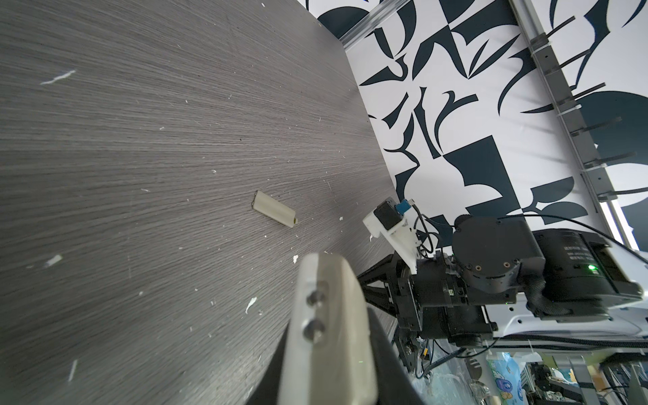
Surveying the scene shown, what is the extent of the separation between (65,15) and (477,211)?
82.9 cm

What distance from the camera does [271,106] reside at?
0.337 meters

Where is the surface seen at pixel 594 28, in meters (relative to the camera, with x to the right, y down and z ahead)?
(0.605, -0.356, 0.520)

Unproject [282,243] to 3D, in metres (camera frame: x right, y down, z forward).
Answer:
(-0.060, 0.056, 0.272)

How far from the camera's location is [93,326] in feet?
0.439

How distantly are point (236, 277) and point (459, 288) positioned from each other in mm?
252

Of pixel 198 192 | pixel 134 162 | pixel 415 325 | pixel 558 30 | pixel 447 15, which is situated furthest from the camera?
pixel 447 15

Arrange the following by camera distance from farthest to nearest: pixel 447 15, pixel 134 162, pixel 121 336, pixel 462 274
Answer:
pixel 447 15 → pixel 462 274 → pixel 134 162 → pixel 121 336

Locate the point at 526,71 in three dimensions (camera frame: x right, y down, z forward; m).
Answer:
(0.503, -0.295, 0.586)

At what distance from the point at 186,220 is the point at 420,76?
74.8 centimetres

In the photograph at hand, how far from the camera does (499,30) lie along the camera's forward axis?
60.3 centimetres

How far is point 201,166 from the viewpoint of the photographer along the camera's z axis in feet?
0.718

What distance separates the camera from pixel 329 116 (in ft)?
1.624

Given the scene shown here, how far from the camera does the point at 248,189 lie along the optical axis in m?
0.255

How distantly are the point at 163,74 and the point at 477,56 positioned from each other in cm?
74.7

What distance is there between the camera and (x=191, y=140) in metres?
0.218

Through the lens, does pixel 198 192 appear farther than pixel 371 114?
No

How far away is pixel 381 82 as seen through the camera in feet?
2.522

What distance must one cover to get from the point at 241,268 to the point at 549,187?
2.479ft

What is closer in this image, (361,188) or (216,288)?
(216,288)

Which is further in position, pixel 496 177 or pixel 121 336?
pixel 496 177

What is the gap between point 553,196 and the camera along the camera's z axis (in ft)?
1.930

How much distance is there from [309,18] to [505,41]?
52.0cm
